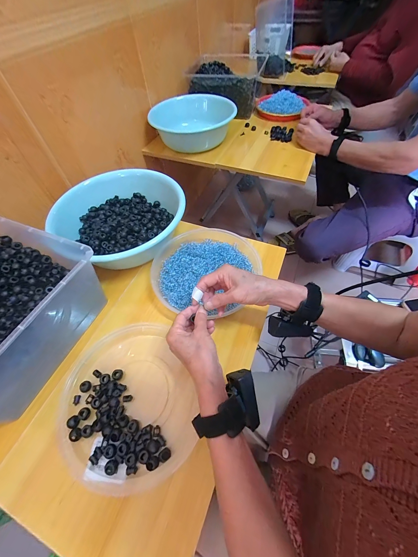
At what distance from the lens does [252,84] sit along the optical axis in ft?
2.690

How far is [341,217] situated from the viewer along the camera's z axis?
0.760 m

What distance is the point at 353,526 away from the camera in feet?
0.583

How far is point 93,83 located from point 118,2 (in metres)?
0.209

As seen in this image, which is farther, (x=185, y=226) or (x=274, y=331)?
(x=185, y=226)

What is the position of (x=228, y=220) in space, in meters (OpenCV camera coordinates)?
(0.113, -0.333, 1.295)

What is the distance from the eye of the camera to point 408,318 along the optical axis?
307mm

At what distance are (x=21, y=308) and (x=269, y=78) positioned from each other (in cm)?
139.6

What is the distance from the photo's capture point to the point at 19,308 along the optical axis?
1.395 ft

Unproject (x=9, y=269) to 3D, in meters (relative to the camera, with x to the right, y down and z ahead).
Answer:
(-0.395, -0.019, 0.448)

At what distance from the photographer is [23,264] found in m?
0.454

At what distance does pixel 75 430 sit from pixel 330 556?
0.341 m

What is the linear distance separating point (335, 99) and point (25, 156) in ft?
4.817

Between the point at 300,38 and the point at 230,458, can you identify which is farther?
the point at 300,38

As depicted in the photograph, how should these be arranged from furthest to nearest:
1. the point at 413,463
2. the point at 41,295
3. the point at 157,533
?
the point at 41,295, the point at 157,533, the point at 413,463

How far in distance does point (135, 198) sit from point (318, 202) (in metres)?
0.906

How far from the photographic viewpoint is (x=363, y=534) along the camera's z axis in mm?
167

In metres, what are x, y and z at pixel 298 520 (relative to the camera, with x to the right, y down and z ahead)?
(0.115, 0.310, 0.290)

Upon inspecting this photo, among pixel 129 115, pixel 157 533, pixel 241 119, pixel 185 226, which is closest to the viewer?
pixel 157 533

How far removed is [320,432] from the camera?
286mm

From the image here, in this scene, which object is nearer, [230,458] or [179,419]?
[230,458]

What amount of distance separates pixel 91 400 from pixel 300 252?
2.405 ft

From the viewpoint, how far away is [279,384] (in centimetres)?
42.9
